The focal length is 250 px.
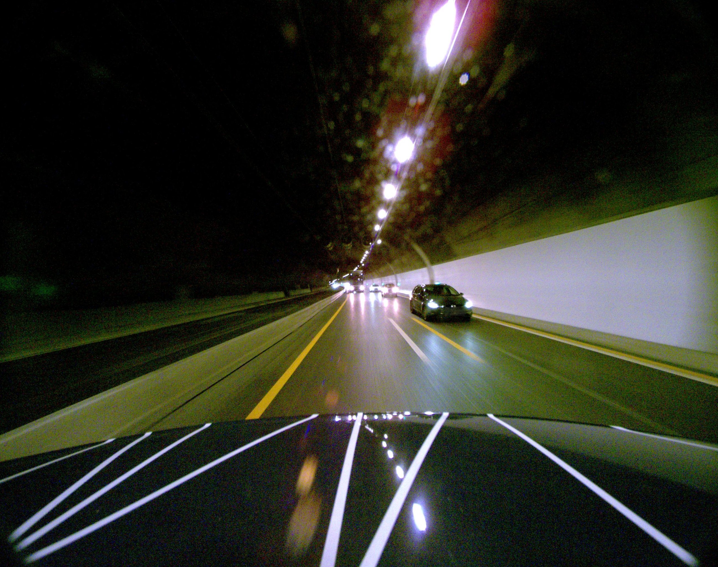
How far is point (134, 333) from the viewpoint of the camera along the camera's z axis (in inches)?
373

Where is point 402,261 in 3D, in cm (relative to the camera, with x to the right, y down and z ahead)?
(585, -297, 3363)

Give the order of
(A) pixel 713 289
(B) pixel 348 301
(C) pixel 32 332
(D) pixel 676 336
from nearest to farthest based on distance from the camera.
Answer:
(A) pixel 713 289
(D) pixel 676 336
(C) pixel 32 332
(B) pixel 348 301

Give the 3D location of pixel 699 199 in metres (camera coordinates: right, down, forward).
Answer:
(6.61, -1.63, 4.87)

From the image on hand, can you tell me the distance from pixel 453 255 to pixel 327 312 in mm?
9535

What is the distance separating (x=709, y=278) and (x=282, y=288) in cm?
3272

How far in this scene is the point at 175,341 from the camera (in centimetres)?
812

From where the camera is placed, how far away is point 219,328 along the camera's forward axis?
1058 cm

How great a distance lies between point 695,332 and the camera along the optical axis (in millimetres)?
5056

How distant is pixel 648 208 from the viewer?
5.70m

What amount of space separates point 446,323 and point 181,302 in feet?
45.2

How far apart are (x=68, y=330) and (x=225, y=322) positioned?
493 cm

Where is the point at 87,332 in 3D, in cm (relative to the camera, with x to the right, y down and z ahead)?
(-955, 171, 898)

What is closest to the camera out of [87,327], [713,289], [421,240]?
[713,289]

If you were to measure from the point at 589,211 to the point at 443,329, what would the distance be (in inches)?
208

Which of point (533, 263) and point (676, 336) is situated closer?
point (676, 336)

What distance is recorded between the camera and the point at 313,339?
7863mm

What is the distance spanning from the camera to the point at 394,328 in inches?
356

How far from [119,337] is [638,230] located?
15608 mm

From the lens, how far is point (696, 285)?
5144 mm

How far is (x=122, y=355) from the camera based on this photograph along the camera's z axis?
21.9ft

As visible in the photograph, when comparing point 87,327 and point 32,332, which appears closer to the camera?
point 32,332

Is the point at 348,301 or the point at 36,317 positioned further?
the point at 348,301
